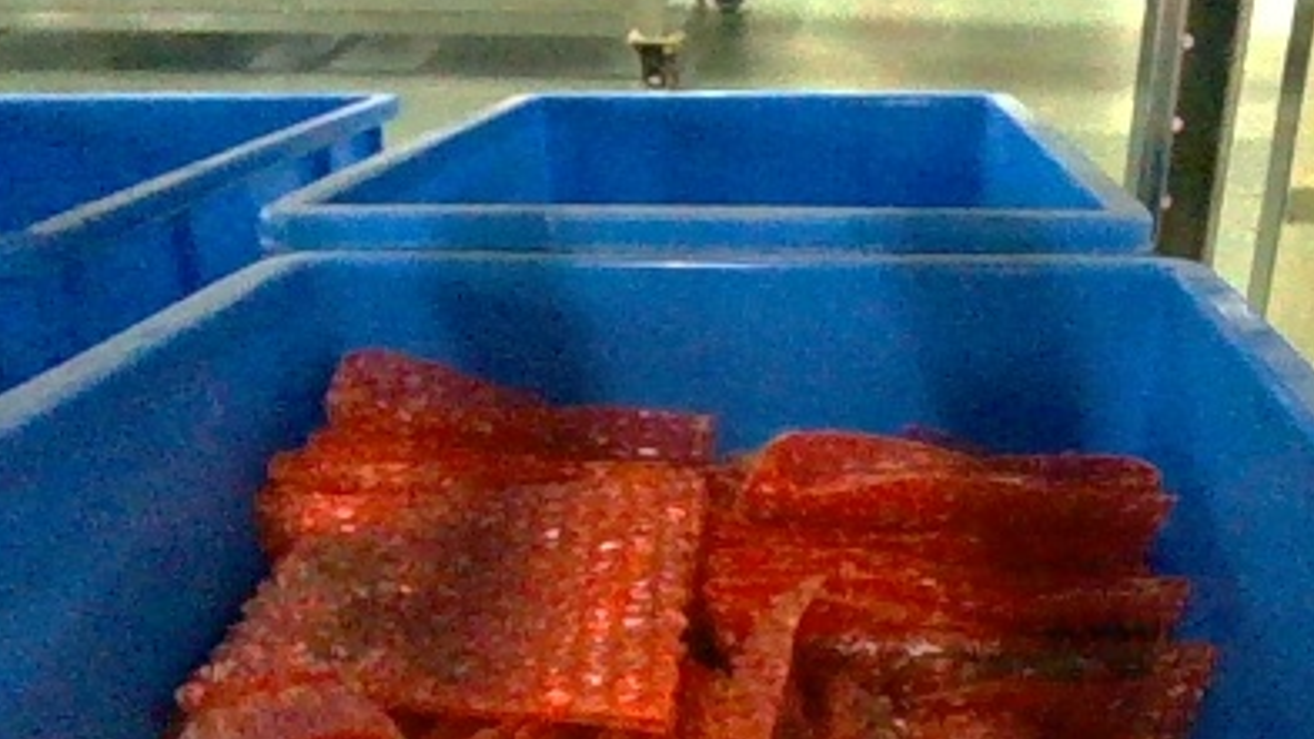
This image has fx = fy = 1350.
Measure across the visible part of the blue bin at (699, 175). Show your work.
Real span ≈ 35.1 cm
Edges: (336, 175), (1105, 175)
Apparent span = 1105 - 336 = 769 px
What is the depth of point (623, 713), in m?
0.34
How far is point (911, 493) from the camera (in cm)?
42.2
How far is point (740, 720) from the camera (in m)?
0.34
